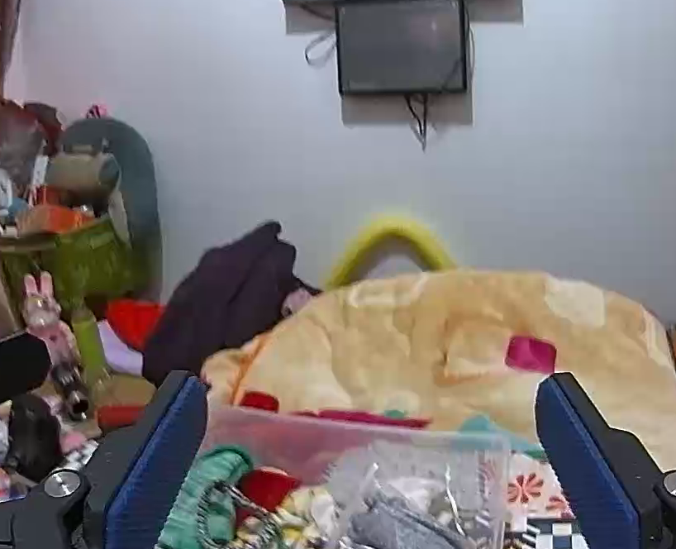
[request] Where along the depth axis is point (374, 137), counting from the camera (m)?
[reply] 1.60 m
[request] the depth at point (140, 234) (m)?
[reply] 1.79 m
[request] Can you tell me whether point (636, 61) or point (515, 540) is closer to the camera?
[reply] point (515, 540)
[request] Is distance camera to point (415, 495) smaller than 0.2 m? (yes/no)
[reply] no
